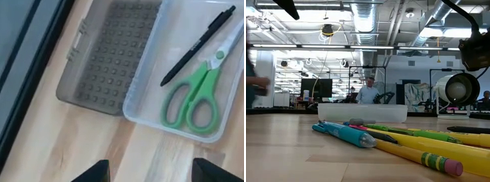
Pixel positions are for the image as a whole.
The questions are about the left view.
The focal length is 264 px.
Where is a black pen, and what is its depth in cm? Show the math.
Pixel: (198, 47)
Opposite edges: (160, 83), (233, 5)
Apparent size = sqrt((233 - 160)^2 + (83 - 5)^2) = 107 px
Physical size ≈ 14.2 cm
Depth = focal length * physical size / apparent size = 264 * 14.2 / 107 = 35.0 cm
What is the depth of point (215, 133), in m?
0.324
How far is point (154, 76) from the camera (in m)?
0.382
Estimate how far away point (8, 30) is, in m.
2.154
